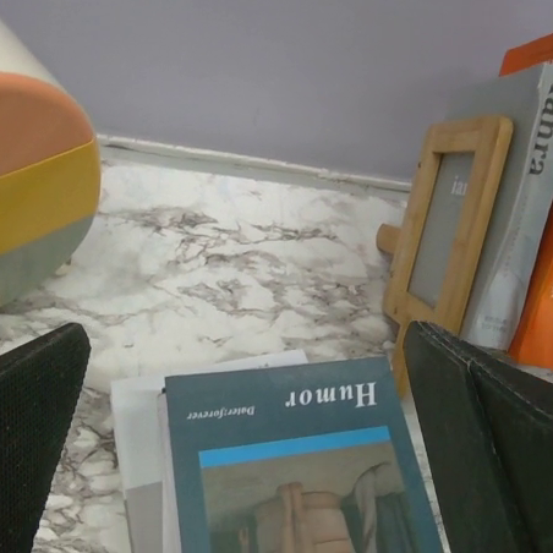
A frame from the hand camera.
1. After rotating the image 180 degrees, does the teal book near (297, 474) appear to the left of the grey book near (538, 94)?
no
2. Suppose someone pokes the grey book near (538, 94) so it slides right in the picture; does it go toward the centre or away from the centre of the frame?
away from the centre
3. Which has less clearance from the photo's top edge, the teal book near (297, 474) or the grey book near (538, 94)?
the grey book
